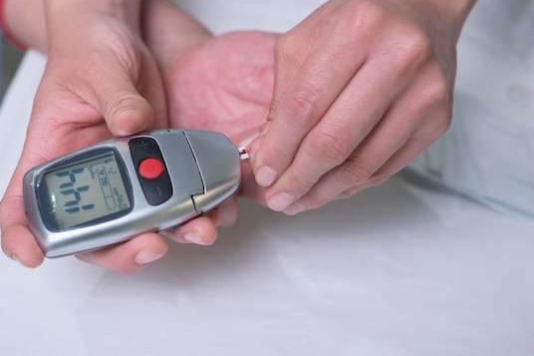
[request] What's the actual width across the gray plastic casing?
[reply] 1.7 inches.
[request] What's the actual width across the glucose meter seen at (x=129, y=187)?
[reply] 1.7 inches.
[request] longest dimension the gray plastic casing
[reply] 3.9 inches.
